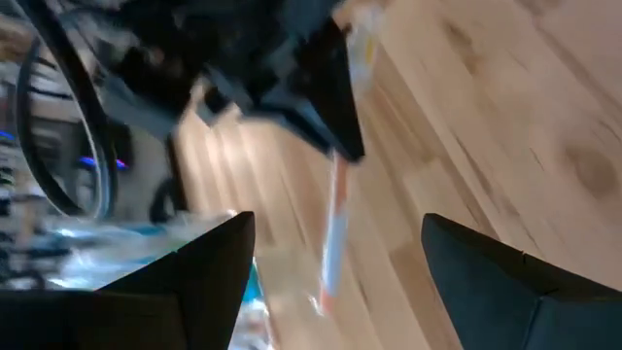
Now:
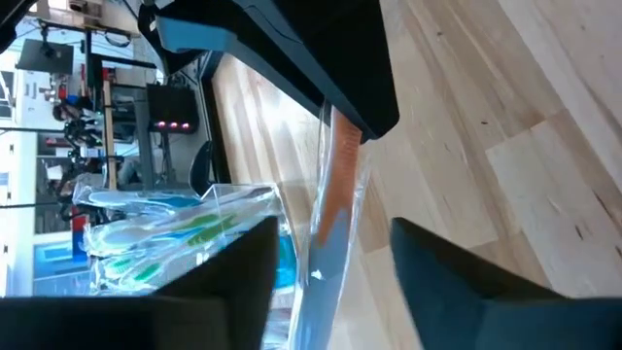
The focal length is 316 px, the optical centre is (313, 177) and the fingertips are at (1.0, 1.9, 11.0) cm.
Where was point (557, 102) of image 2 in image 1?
[441, 146]
